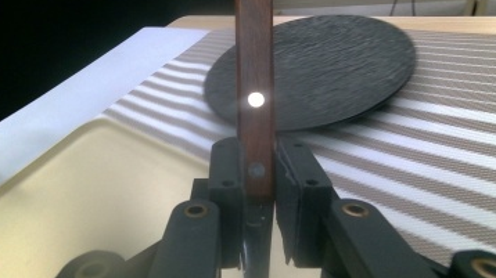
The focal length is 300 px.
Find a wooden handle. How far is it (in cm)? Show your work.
Location: (261, 65)
Edge pixels: (236, 90), (271, 90)
Size in the image = 271 - 236 = 35 px
True size: about 1.1 cm
Distance = focal length * true size / size in the image = 300 * 1.1 / 35 = 9.4 cm
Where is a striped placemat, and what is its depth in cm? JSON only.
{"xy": [424, 159], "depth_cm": 21.0}
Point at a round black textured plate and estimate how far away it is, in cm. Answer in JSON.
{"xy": [345, 56], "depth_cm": 31.5}
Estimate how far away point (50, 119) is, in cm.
43.7
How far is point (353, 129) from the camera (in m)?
0.250
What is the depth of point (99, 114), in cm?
40.3
